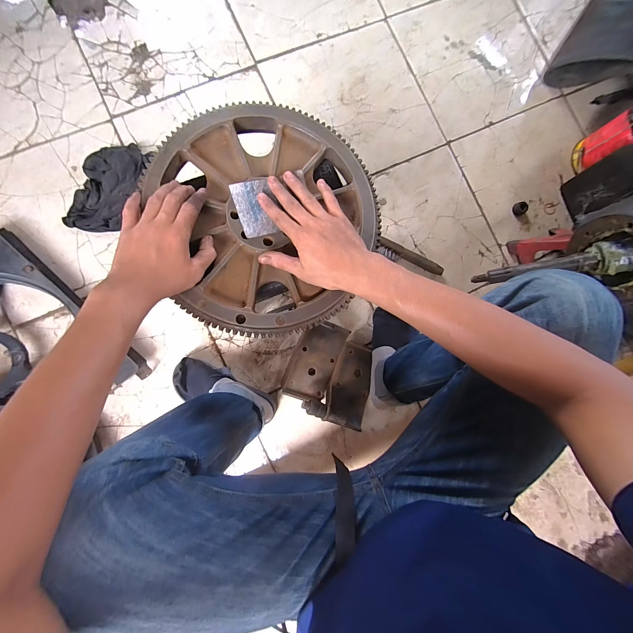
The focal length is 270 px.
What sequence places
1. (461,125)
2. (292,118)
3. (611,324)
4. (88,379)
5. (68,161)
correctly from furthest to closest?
(461,125)
(68,161)
(292,118)
(611,324)
(88,379)

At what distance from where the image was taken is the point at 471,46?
751 mm

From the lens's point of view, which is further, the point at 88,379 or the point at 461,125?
the point at 461,125

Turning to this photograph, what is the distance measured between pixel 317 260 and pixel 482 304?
0.18 m

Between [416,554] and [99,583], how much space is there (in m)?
0.26

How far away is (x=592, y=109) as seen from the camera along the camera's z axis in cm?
77.2

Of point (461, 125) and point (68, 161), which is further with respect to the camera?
point (461, 125)

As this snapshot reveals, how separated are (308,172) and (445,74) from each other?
710mm

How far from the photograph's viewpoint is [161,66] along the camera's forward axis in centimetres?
69.2

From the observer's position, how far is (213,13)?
2.323 feet

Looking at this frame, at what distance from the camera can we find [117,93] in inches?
27.01

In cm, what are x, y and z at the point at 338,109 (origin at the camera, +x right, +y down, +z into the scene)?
(5.8, -55.9, 72.0)

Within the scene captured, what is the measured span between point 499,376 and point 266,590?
1.019 feet

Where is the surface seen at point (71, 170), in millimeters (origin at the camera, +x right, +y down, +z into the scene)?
(-609, -364, 664)

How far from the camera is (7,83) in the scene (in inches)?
26.11

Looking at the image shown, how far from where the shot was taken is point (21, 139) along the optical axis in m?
0.66

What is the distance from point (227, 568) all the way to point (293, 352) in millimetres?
456

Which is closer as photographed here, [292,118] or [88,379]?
[88,379]

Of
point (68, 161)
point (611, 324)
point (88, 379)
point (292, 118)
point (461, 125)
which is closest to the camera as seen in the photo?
point (88, 379)

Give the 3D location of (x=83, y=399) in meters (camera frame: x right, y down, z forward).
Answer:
(-0.192, 0.068, 0.220)

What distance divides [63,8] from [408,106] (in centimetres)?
92.1

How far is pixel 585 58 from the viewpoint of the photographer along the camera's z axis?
0.69 meters

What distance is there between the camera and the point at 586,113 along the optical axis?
0.77 metres
